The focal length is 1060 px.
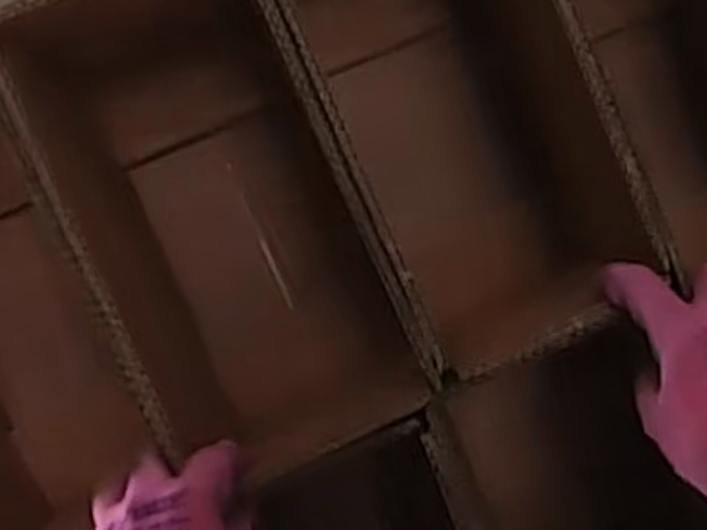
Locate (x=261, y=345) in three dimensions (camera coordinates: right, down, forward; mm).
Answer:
(-62, 59, 788)

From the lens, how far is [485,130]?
0.78m

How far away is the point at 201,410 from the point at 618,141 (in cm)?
36.7

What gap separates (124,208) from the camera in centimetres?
76.2

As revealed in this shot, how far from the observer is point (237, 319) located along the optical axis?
78.5cm

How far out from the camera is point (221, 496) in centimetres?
53.8

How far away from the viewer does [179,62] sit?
759 millimetres

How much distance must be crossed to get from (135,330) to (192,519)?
0.27 meters

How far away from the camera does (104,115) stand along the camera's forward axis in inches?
29.60

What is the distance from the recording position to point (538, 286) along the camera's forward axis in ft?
2.61

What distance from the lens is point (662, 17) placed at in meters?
0.74

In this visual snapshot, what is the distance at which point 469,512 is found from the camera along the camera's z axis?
577mm

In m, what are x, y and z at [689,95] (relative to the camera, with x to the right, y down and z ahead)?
(0.248, -0.124, 0.753)

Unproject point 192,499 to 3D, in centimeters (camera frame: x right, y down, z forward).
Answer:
(-7.4, 11.3, 52.5)
